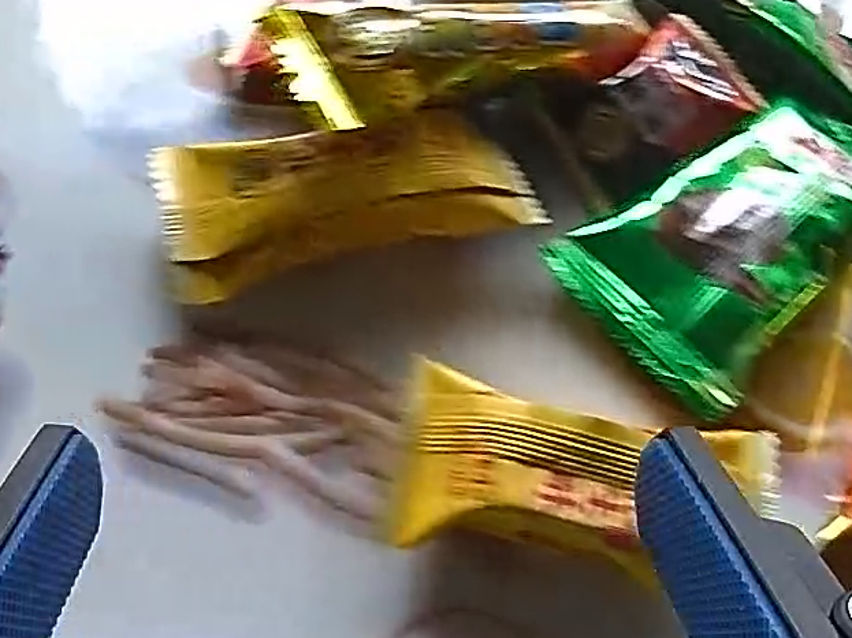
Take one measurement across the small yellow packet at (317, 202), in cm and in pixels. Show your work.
Real span ≈ 8.1 cm
Edges: (164, 230), (517, 167)
Span in pixels = √((517 − 164)² + (230 − 167)²) = 359 px
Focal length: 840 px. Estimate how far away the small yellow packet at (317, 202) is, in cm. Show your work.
Distance from the camera = focal length × real span / span in pixels = 840 × 8.1 / 359 = 19.0 cm
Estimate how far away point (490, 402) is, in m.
0.149
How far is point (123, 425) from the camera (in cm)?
15.7
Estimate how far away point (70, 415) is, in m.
0.156
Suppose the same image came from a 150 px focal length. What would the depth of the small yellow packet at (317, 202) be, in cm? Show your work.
Distance from the camera = focal length × real span / span in pixels = 150 × 8.1 / 359 = 3.4 cm
